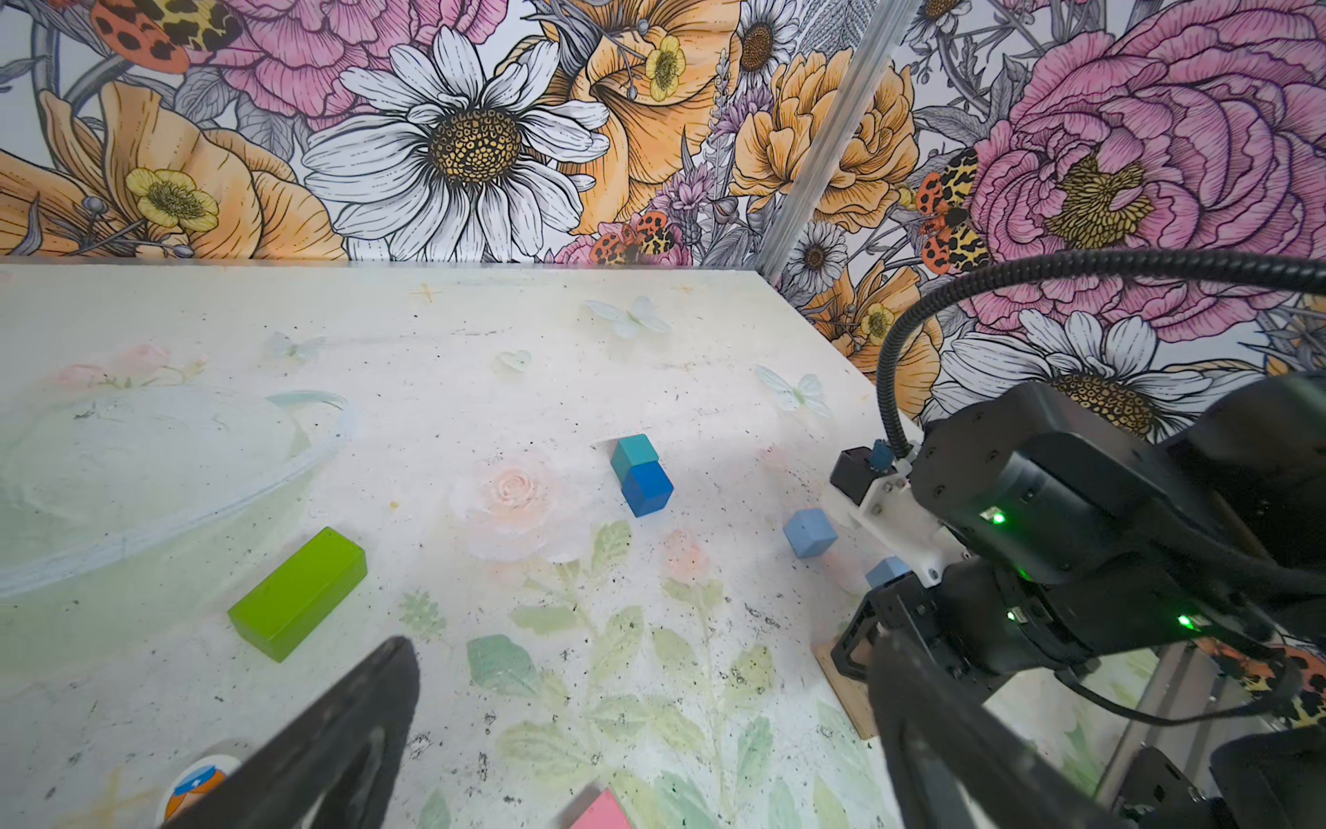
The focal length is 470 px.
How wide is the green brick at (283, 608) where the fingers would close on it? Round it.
Around 0.04 m across.

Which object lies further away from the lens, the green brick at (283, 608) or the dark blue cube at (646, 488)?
The dark blue cube, by depth.

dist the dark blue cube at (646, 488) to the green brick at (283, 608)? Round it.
Looks like 0.25 m.

